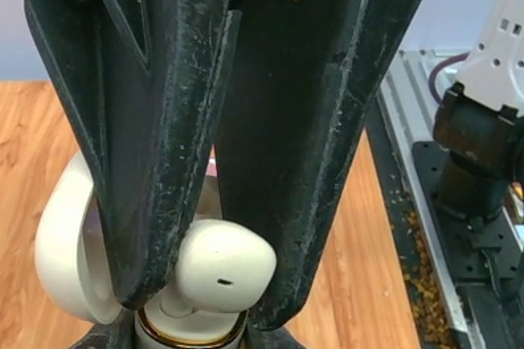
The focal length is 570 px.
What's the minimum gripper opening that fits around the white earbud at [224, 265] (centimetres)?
1.5 cm.
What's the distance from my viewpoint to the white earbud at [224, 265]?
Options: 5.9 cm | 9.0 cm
9.0 cm
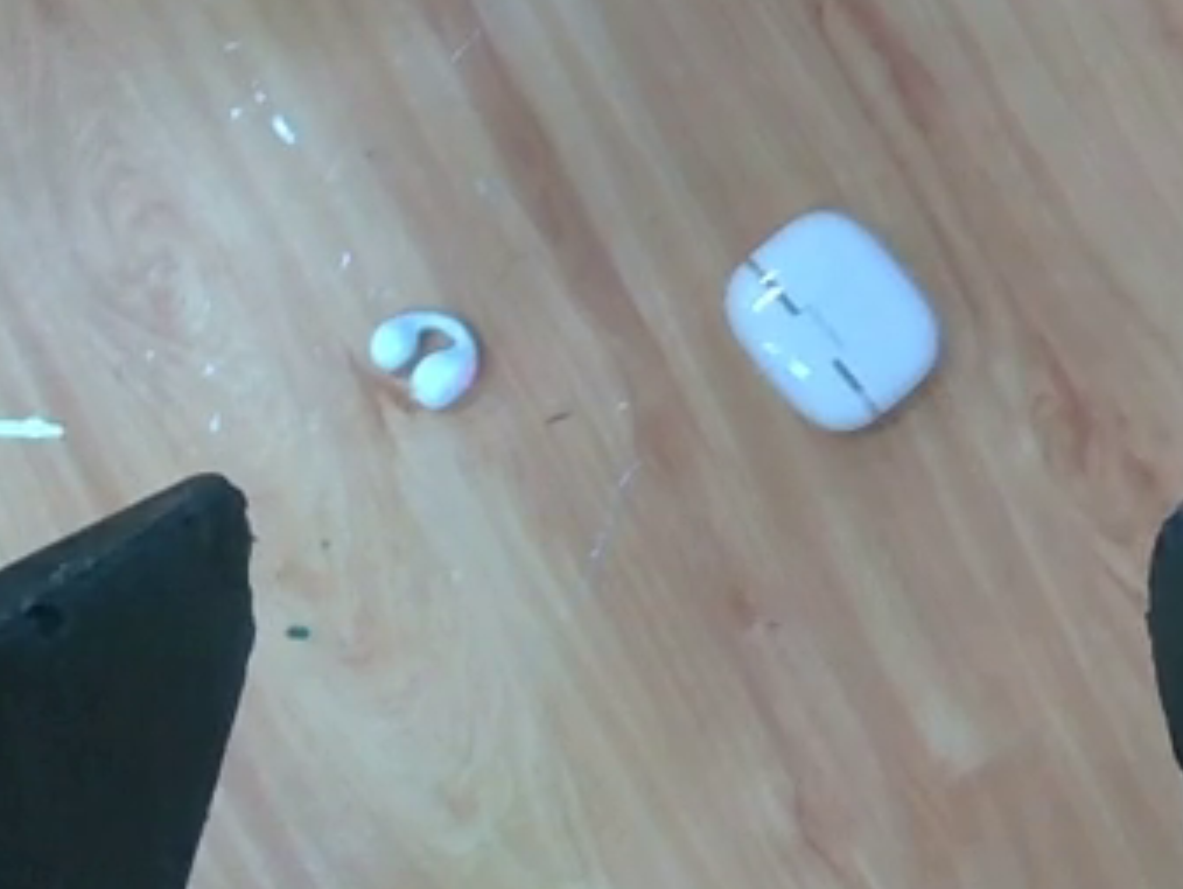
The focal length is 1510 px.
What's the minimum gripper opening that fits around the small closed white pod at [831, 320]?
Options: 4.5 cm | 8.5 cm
4.5 cm
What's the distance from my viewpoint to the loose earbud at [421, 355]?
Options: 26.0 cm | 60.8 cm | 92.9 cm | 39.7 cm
39.7 cm
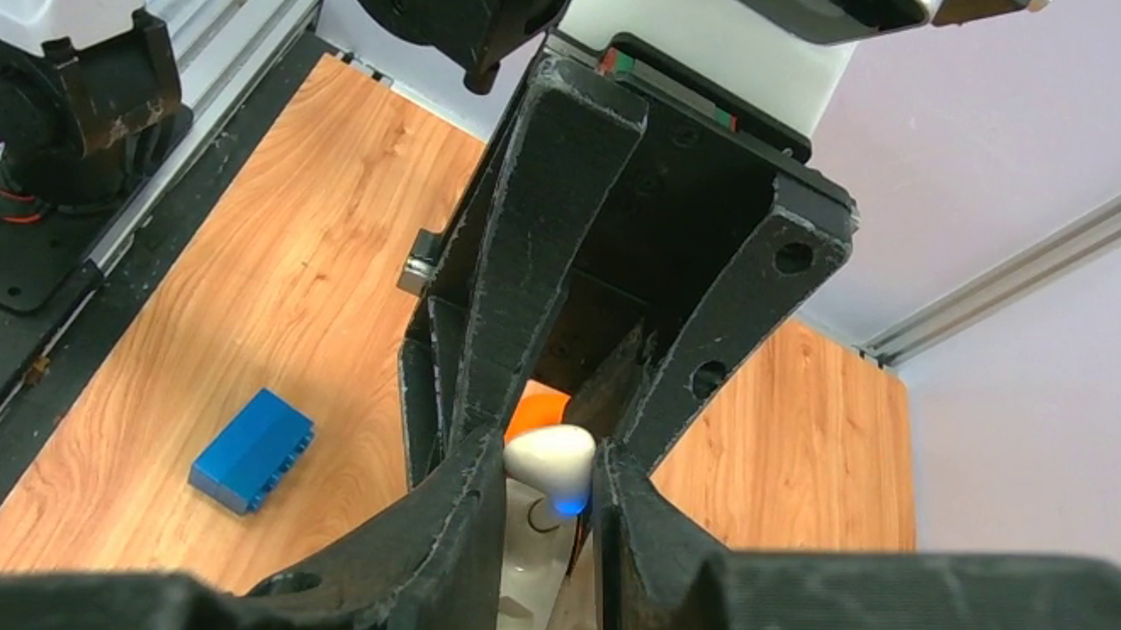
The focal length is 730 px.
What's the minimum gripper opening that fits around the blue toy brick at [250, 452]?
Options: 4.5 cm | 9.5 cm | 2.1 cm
4.5 cm
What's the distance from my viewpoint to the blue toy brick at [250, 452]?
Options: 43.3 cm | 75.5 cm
43.3 cm
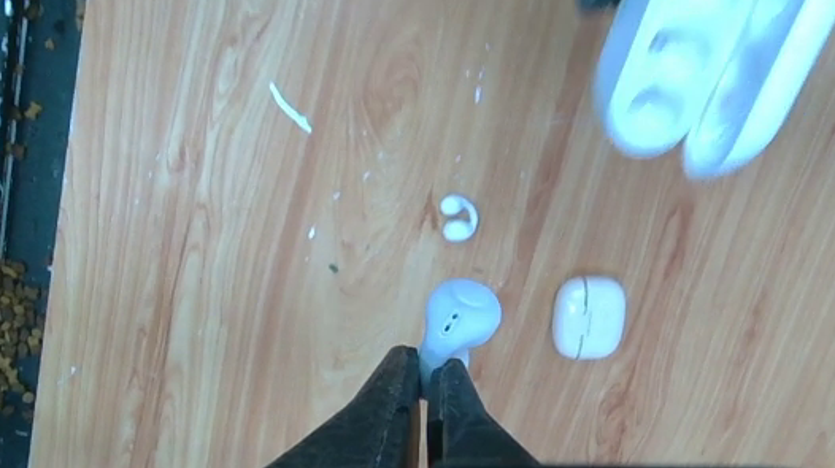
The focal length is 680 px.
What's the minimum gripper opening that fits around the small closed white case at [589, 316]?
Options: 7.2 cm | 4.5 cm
4.5 cm
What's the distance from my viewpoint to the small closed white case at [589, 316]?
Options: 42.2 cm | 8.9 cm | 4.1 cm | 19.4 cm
42.2 cm
